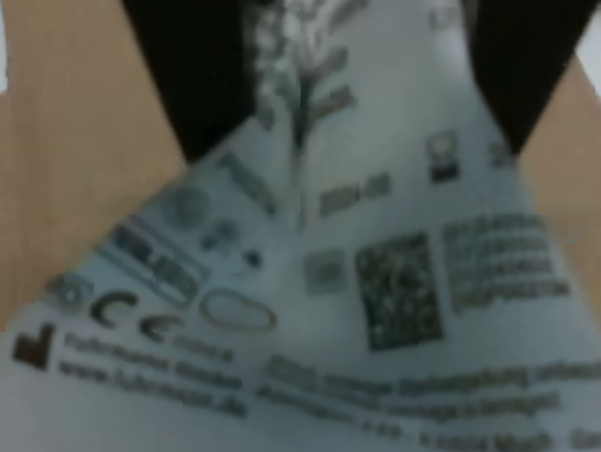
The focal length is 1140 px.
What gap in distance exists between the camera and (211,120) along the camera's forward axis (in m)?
0.111

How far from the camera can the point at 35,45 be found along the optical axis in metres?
0.157

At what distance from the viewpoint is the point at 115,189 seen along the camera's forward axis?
0.141m

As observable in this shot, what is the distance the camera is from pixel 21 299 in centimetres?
13.1

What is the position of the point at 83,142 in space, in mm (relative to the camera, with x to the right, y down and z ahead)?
(-28, -11, 146)

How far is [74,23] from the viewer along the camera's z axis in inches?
6.27

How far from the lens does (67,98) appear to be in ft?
0.494

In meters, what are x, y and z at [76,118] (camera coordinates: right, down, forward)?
(-0.029, -0.014, 0.148)

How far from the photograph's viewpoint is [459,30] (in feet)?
0.345

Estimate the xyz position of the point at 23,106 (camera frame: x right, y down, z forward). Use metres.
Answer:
(-0.036, -0.016, 0.150)

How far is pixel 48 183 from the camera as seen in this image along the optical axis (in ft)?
0.465

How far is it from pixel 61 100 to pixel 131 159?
0.014 m

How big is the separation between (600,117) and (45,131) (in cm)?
7.2

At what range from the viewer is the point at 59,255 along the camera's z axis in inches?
5.32
